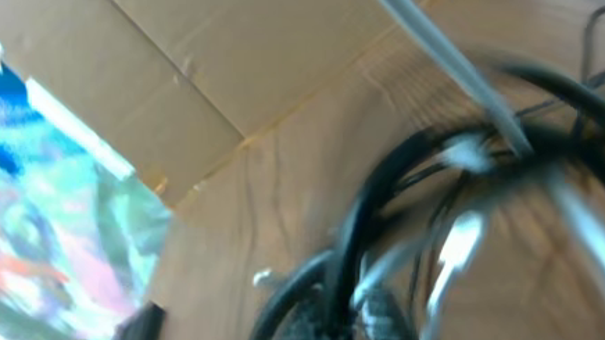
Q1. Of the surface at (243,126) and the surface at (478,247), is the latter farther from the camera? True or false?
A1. False.

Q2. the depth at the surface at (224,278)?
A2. 0.545 metres.

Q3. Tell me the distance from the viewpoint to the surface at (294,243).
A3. 0.491 metres.

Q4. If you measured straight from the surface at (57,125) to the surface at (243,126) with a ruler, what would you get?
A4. 0.336 metres.

